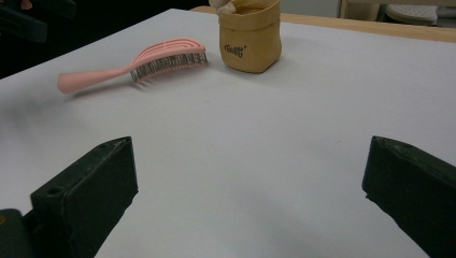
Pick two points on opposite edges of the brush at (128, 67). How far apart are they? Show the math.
Actual size ≈ 22.6 cm
Edge pixels: (57, 85), (205, 48)
Size in pixels = √((205 − 57)² + (85 − 48)²) = 153 px
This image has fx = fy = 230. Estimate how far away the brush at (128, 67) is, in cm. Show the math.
Distance = focal length × actual size / size in pixels = 230 × 22.6 / 153 = 34.0 cm
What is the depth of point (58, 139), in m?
0.282
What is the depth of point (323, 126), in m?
0.219
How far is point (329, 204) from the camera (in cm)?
16.3
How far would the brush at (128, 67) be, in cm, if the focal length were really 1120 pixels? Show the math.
Distance = focal length × actual size / size in pixels = 1120 × 22.6 / 153 = 165.4 cm
